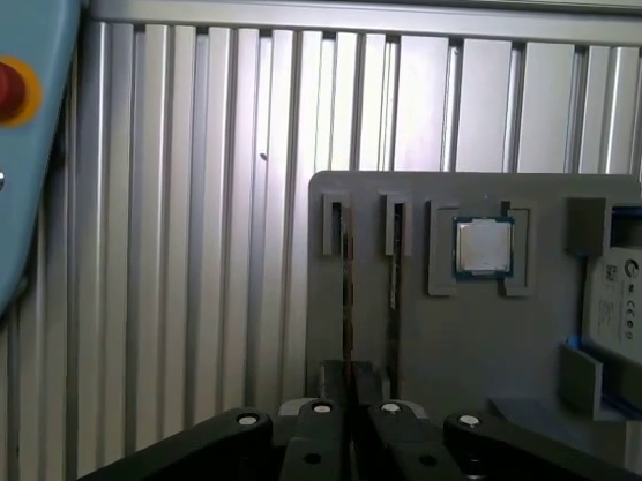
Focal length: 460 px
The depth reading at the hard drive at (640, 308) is 235 millimetres.
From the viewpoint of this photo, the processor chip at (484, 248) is 272 millimetres away.
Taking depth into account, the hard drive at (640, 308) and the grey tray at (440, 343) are 108 millimetres apart.
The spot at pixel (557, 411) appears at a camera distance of 292 millimetres.
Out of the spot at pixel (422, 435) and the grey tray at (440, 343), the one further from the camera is the grey tray at (440, 343).
